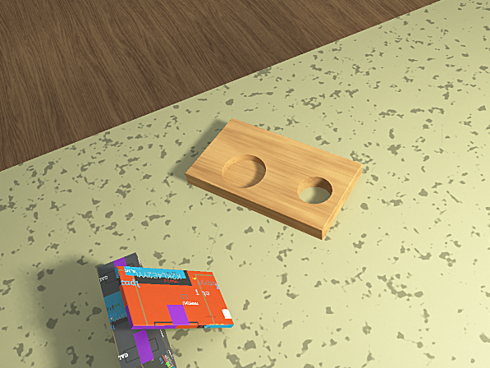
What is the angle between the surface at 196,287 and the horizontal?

41°

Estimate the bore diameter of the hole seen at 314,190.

3.3cm

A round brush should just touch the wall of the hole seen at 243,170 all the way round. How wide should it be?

4.4cm

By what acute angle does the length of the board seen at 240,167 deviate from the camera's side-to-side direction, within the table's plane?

32°

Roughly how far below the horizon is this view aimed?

50°

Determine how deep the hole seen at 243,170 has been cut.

0.9cm

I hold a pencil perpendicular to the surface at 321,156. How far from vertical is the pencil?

0°

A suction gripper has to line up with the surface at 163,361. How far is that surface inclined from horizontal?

90°

